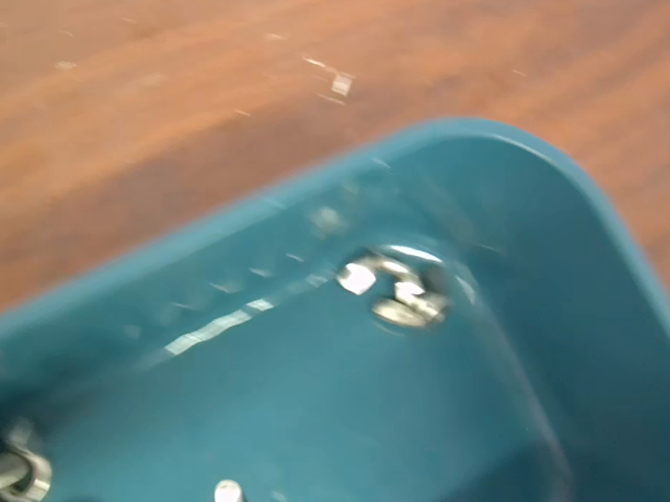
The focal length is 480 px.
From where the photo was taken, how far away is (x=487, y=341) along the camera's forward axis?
0.724 ft

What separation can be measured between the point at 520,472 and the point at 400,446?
0.052 meters

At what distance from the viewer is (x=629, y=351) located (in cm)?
18.4

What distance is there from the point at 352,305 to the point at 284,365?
0.038 metres

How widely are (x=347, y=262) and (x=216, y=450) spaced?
0.088 meters

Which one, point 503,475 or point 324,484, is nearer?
point 324,484

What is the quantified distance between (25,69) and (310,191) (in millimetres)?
152

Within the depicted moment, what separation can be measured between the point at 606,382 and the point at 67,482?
7.85 inches

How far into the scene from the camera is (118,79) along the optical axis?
0.212 m

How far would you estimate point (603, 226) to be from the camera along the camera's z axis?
0.177 m

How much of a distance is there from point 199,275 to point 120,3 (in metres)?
0.149

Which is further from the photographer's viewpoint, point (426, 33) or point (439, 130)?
point (426, 33)

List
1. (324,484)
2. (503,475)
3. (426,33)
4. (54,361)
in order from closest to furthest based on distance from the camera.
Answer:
(54,361)
(324,484)
(503,475)
(426,33)

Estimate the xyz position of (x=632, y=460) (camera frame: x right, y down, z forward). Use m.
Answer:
(0.105, 0.073, 0.193)

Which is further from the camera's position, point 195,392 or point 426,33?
point 426,33

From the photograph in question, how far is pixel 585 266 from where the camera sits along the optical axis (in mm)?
188

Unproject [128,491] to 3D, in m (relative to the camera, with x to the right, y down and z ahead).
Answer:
(-0.075, 0.083, 0.157)

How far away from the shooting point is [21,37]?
0.672ft

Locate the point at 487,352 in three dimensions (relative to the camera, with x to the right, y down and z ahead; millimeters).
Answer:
(62, 42, 219)

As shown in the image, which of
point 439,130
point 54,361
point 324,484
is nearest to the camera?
point 54,361

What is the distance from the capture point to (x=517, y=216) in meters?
0.198

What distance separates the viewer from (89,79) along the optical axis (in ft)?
0.684

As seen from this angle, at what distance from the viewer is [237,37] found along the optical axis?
237mm
